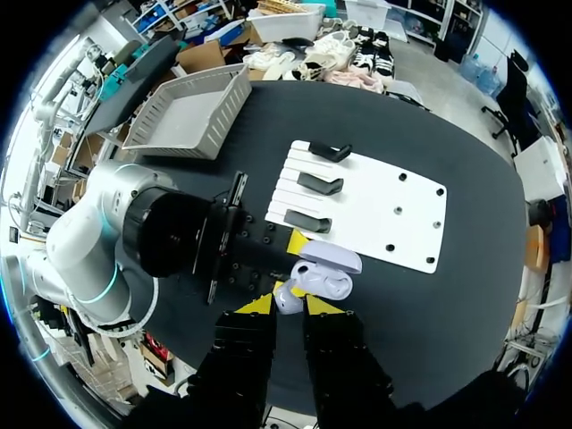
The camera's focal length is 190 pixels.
Can you see whether the surface at (352, 88) or the surface at (305, 72) is farther from the camera? Reply in plain English.
The more distant is the surface at (305, 72).
Can you see whether the surface at (254, 200) or the surface at (253, 238) is farther from the camera? Reply in plain English.
The more distant is the surface at (254, 200).
How far from the camera would you say the surface at (281, 164) is? (Unit: millimetres) Reply in plain English.
321 mm.
Please estimate how far the surface at (254, 200) lies from the surface at (305, 72). (Unit: millimetres) Reply in plain English.
It's about 617 mm.
